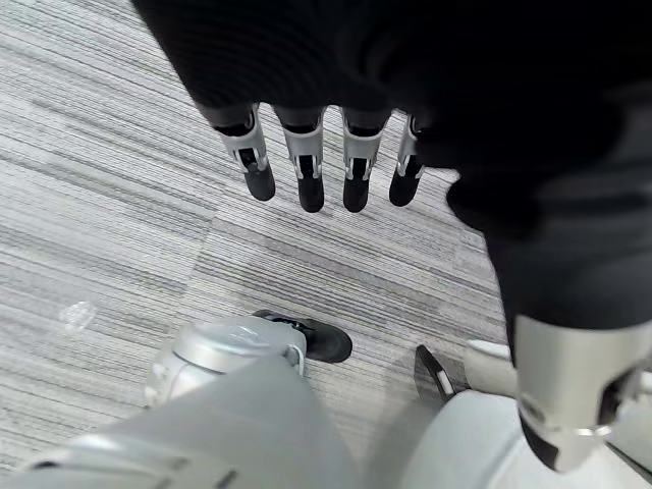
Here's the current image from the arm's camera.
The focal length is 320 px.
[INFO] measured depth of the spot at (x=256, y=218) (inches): 21.5
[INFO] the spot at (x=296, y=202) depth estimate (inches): 21.9
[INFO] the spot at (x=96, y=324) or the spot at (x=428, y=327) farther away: spot at (x=428, y=327)
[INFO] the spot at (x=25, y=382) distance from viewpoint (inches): 19.0
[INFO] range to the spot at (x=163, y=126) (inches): 20.7
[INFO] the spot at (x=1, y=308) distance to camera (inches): 18.9
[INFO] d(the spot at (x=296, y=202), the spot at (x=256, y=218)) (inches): 3.0
